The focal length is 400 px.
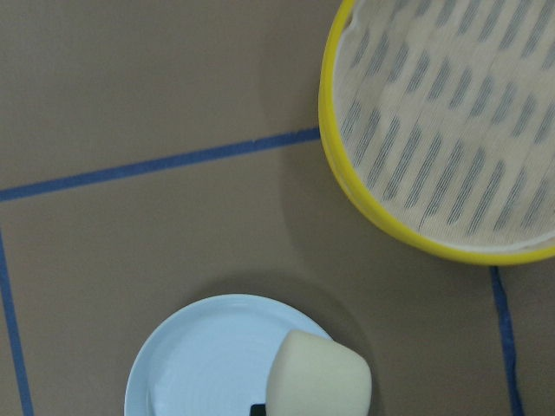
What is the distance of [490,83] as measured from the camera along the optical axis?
28.4cm

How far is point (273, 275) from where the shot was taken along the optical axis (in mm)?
326

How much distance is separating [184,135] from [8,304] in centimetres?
21.6

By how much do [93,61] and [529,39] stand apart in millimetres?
338

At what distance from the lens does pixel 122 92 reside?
1.107 ft

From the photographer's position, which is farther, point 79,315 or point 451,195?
point 79,315

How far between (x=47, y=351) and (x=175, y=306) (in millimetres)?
123

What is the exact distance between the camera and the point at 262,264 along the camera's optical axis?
0.33m

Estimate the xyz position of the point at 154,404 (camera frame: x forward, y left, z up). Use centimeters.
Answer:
(33.3, 10.2, -16.1)

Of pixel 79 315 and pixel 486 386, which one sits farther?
pixel 79 315

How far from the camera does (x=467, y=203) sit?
28.7 cm

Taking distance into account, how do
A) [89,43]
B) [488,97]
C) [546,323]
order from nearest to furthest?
[488,97], [546,323], [89,43]

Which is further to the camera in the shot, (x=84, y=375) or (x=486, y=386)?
(x=84, y=375)

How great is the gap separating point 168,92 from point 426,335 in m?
0.29

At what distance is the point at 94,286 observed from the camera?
343mm

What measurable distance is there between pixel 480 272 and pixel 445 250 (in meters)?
0.08

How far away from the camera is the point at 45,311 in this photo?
0.35m

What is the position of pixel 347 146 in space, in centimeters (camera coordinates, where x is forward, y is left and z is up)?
(28.7, -5.0, 4.5)

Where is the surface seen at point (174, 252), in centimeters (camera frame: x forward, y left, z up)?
(33.5, 8.6, -3.6)

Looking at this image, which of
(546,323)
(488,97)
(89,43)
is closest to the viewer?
(488,97)

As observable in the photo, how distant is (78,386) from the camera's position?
1.136 feet

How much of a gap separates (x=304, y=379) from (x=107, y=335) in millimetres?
255

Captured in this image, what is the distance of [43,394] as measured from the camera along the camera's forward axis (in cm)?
35.0
